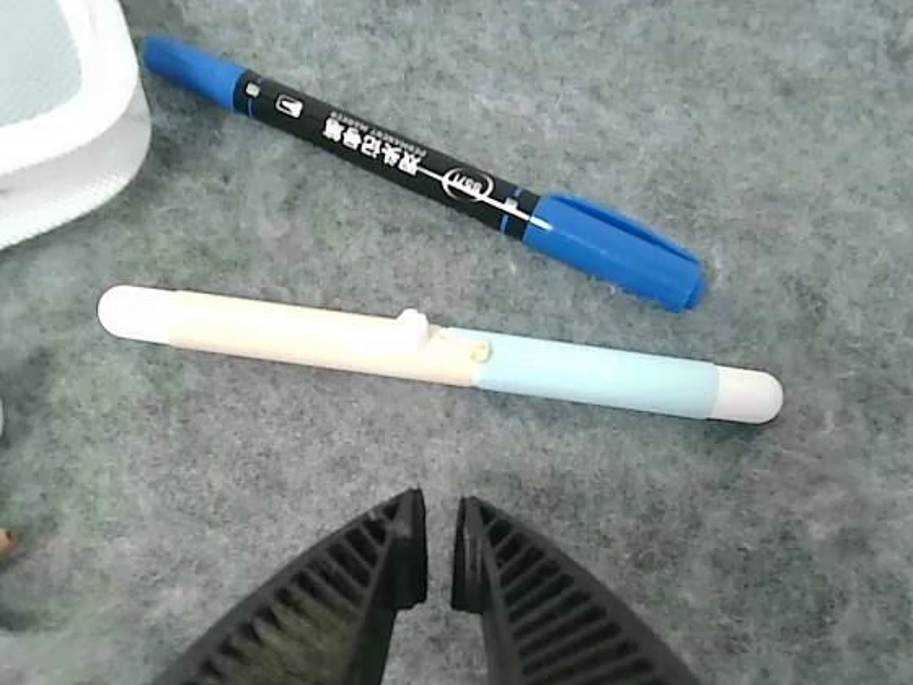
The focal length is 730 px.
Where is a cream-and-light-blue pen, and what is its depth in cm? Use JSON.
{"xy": [436, 349], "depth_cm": 15.2}
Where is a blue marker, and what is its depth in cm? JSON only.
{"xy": [419, 163], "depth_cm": 16.8}
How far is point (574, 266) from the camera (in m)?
0.168
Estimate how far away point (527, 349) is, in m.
0.152
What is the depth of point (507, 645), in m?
0.095
